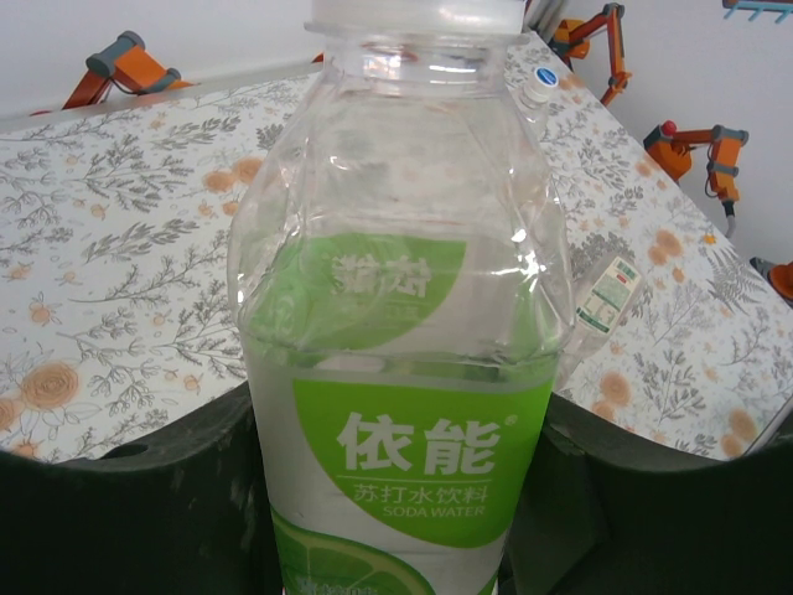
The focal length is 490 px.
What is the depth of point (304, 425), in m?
0.080
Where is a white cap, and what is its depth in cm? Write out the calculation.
Pixel: (540, 86)
Edges: (532, 98), (550, 70)
Apparent span = √((550 − 532)² + (98 − 70)²) = 33 px
Physical span ≈ 3.5 cm
Depth = focal length × physical span / apparent span = 490 × 3.5 / 33 = 52.0 cm
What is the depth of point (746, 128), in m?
0.741
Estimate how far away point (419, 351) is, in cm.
7.5
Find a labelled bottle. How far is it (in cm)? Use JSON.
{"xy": [376, 389], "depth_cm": 7.6}
